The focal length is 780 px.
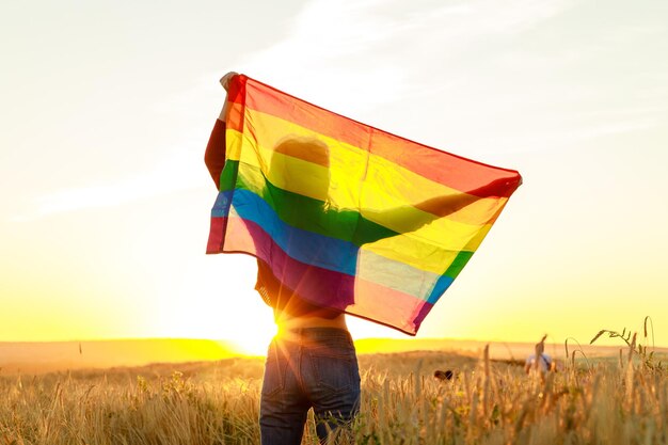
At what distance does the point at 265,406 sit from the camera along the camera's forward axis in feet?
15.7

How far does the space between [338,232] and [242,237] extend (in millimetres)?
682

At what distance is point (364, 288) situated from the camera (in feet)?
19.4

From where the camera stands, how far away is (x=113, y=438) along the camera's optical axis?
770 cm

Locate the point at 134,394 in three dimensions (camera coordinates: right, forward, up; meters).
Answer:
(-2.16, 8.43, -1.87)

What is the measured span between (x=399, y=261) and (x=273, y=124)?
147cm

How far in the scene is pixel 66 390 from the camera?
8.64 metres

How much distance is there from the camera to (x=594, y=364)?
542 centimetres

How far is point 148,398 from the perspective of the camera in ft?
27.0

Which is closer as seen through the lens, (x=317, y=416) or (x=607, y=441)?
(x=607, y=441)

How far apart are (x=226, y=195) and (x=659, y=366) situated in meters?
3.13

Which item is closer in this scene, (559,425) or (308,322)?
(559,425)

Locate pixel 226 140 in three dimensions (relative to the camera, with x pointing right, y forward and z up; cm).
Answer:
(-82, 595, 63)

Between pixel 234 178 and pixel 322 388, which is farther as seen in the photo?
pixel 234 178

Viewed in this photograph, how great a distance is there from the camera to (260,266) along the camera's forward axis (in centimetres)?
540

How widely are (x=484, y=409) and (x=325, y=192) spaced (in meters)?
2.51

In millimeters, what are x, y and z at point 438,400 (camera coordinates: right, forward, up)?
(446, 3328, -764)

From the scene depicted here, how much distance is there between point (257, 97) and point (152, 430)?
3.56m

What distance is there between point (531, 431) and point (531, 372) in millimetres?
674

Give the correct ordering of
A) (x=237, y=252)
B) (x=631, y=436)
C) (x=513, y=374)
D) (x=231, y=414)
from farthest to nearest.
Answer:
(x=231, y=414)
(x=237, y=252)
(x=513, y=374)
(x=631, y=436)

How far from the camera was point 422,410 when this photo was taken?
11.1 feet

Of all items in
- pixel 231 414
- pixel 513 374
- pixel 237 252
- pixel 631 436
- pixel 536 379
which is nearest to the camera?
pixel 631 436

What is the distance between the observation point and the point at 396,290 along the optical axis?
611 centimetres
